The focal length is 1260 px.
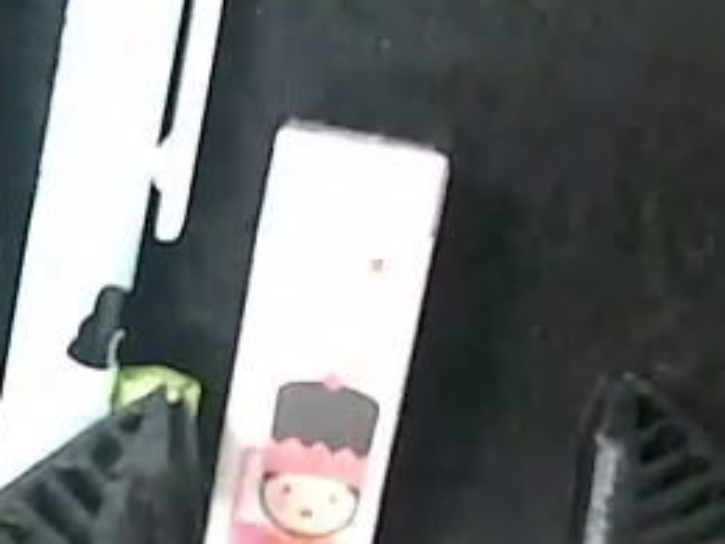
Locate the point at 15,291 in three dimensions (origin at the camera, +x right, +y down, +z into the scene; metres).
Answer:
(-0.037, 0.002, 0.133)

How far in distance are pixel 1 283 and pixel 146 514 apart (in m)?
0.032

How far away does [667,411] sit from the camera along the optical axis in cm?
12.4

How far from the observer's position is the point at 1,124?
0.428 feet

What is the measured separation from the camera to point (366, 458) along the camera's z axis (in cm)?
12.0

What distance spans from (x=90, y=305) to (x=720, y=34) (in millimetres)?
68

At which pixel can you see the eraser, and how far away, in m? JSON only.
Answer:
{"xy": [308, 439], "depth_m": 0.120}

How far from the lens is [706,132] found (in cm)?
12.9

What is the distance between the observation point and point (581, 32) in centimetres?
12.8

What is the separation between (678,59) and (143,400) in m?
0.063

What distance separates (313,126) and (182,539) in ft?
0.143

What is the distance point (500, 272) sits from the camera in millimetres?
132

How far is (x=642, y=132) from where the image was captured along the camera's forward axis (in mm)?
129

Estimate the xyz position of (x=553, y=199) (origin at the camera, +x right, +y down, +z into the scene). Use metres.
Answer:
(0.020, -0.007, 0.131)

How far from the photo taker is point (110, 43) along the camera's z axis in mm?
121
